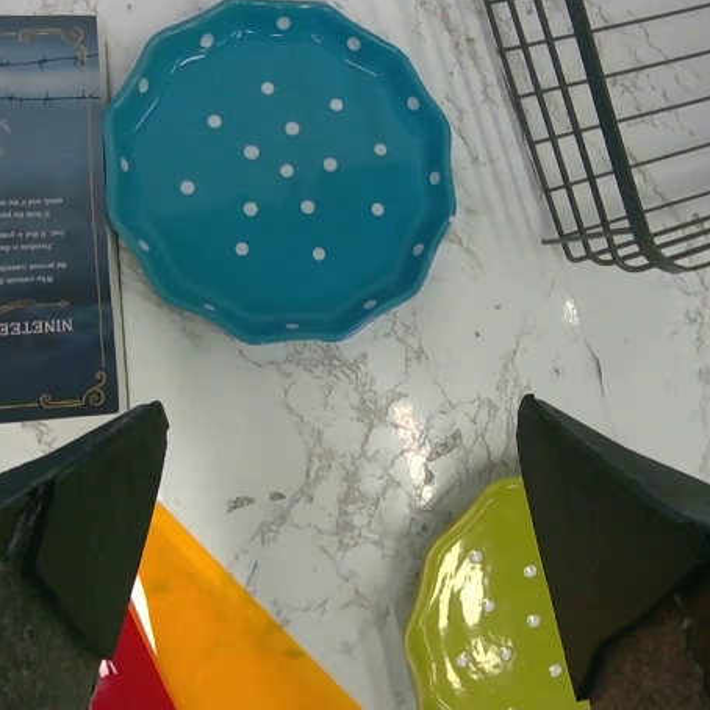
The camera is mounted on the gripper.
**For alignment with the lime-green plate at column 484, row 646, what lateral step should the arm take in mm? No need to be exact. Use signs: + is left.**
-85

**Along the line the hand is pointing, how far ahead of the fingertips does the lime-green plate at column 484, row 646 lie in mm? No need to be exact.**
8

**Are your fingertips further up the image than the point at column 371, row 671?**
yes

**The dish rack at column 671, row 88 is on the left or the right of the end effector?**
right

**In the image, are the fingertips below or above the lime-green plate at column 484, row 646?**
above

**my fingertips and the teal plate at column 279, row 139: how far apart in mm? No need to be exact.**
246

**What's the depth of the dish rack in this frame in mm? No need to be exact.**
423

